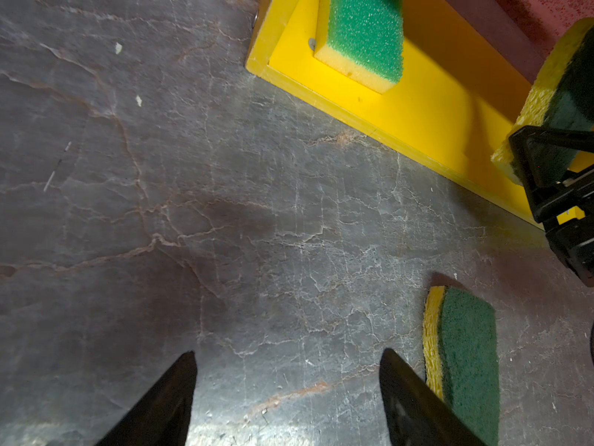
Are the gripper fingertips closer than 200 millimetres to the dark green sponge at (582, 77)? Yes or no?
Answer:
No
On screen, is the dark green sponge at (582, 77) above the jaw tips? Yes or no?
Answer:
Yes
